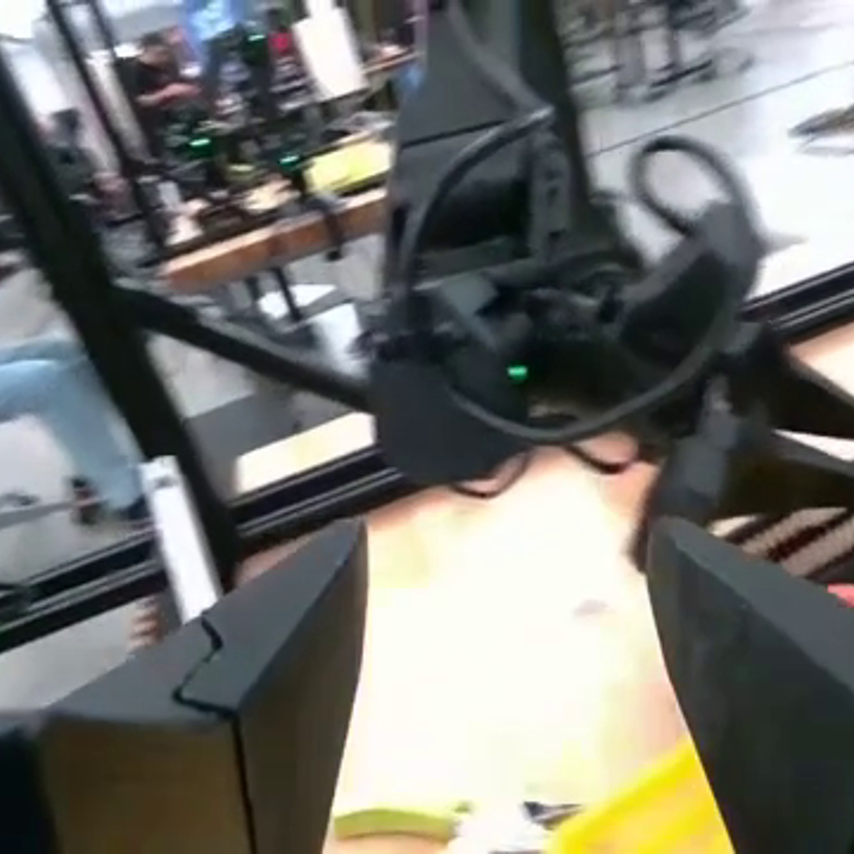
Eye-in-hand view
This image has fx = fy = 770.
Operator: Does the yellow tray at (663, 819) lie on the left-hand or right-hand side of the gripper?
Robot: right
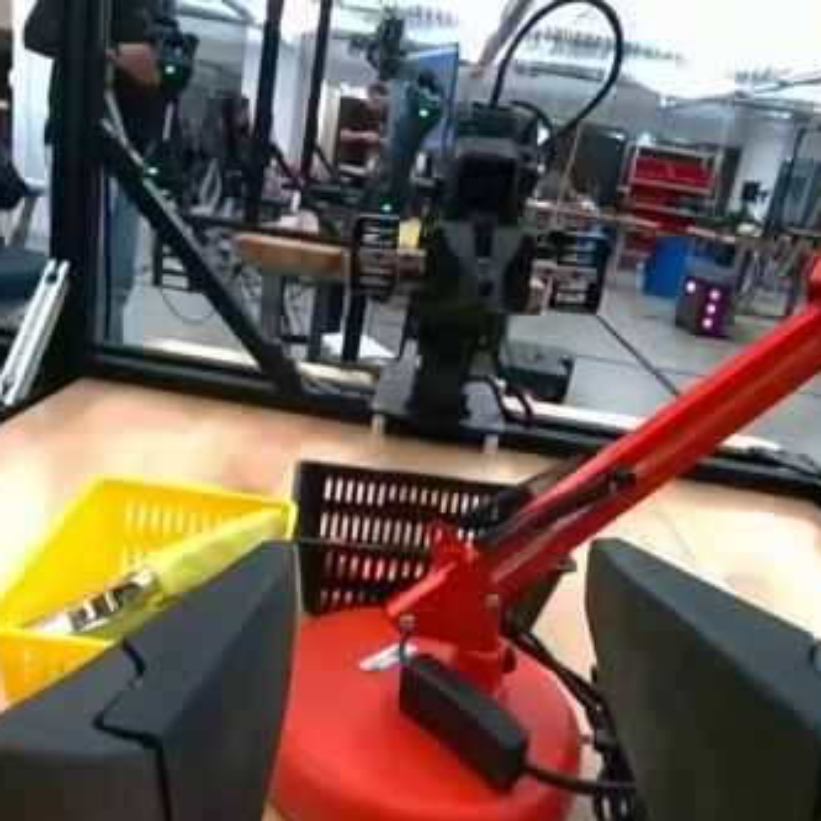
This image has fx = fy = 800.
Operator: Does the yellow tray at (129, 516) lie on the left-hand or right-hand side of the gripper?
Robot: left
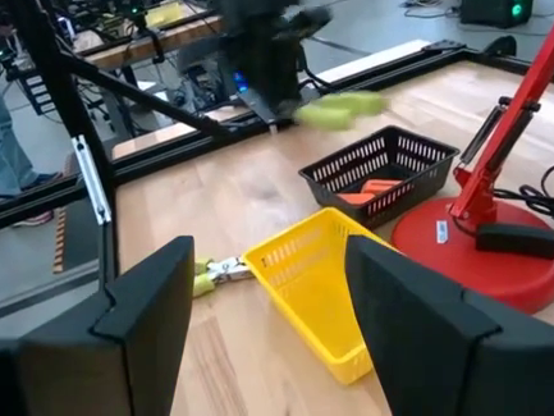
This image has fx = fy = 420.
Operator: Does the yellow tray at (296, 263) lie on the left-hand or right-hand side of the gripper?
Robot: right
